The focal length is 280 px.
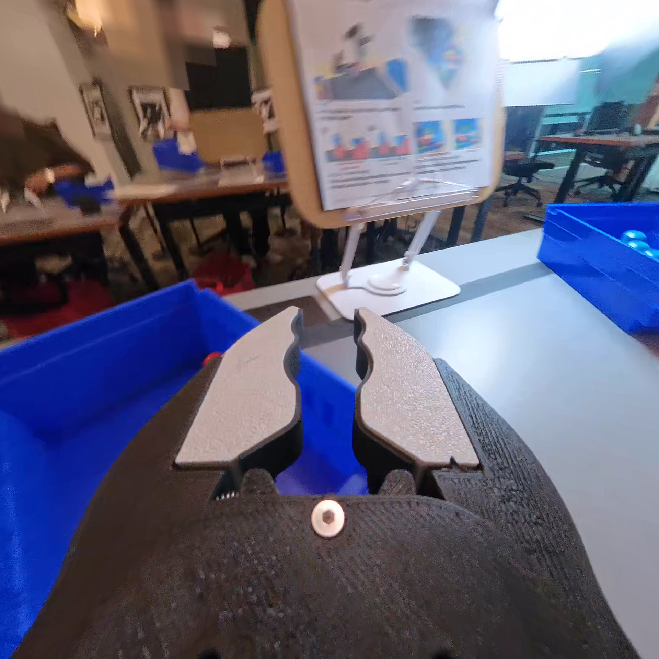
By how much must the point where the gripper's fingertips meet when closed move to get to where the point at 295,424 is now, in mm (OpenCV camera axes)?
(-9, 33, -73)

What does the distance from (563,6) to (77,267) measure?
94.82 inches

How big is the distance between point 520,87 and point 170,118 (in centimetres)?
219.9

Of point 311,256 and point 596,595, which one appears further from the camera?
point 311,256

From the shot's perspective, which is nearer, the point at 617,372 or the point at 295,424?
the point at 295,424

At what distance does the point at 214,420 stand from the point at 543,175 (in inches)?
224.71

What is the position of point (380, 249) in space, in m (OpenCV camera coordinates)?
(0.459, -0.725, 2.489)

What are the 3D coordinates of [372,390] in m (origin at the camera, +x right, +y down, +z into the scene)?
(0.013, 0.018, 0.082)

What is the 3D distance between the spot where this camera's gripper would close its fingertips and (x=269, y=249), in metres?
2.478

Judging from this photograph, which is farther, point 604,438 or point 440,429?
point 604,438

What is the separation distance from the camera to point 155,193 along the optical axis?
1268 millimetres

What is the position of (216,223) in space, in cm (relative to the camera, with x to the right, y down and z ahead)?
(-125.5, -117.4, 307.7)

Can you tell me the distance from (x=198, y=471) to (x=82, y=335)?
1.005 feet

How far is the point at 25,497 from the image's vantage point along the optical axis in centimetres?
20.7

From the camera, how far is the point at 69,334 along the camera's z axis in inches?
10.56

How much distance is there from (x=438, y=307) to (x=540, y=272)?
257 mm

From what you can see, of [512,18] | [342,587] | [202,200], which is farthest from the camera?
[202,200]

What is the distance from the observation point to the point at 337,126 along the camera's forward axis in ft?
1.056

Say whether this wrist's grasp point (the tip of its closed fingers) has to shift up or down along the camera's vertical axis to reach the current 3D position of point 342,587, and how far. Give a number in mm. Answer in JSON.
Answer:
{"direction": "down", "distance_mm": 48}

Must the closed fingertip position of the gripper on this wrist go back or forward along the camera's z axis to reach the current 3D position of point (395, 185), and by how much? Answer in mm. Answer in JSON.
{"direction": "forward", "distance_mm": 224}

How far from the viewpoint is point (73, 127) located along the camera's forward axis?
3.015m

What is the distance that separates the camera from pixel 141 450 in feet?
0.213

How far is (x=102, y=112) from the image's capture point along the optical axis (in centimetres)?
193.5

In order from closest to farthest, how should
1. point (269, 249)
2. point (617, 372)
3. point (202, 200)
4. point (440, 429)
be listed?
point (440, 429) < point (617, 372) < point (202, 200) < point (269, 249)

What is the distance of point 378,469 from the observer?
7.3cm

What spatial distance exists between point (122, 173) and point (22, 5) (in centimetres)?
141.9

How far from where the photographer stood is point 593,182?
3634 millimetres
